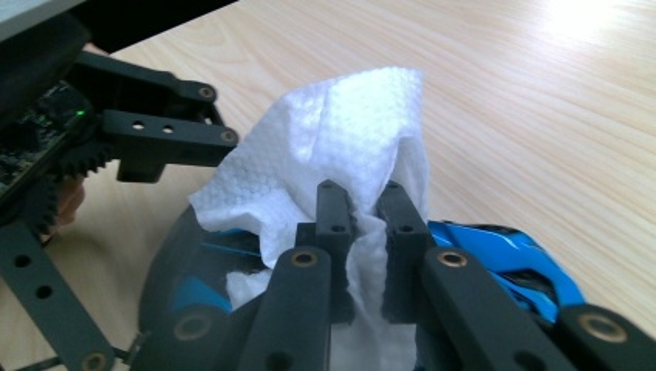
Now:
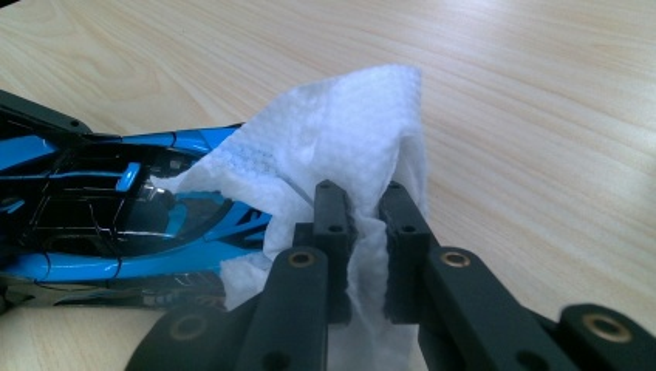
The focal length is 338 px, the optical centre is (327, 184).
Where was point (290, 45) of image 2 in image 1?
[483, 108]
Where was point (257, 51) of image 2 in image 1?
[446, 110]
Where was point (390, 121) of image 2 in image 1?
moved
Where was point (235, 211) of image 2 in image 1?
hidden
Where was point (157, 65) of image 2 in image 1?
hidden
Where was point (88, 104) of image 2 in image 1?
hidden
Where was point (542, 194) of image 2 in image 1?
out of view
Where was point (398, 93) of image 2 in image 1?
moved
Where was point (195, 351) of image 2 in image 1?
on the gripper
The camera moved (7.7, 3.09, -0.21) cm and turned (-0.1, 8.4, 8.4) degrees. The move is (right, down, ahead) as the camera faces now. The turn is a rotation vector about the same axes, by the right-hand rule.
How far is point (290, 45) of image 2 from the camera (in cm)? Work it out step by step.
Same point in image 1: (483, 108)
Lens distortion: small
Corrected for the turn = (483, 108) rotated by (0.1, -8.4, -8.4) degrees = (415, 94)
Shift in x = 415 - 290 = 125 px
Pixels from centre = 415 - 327 = 88 px
Depth = (focal length × move right - pixels from centre × move ahead) / shift = (338 × 7.7 - 88 × (-0.21)) / 125 = (2602.6 - (-18.48)) / 125 = 2621.08 / 125 = 21.0 cm
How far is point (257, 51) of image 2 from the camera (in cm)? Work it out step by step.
Same point in image 1: (446, 110)
Lens distortion: small
Corrected for the turn = (446, 110) rotated by (0.1, -8.4, -8.4) degrees = (381, 100)
Shift in x = 381 - 257 = 124 px
Pixels from centre = 381 - 327 = 54 px
Depth = (focal length × move right - pixels from centre × move ahead) / shift = (338 × 7.7 - 54 × (-0.21)) / 124 = (2602.6 - (-11.34)) / 124 = 2613.94 / 124 = 21.1 cm
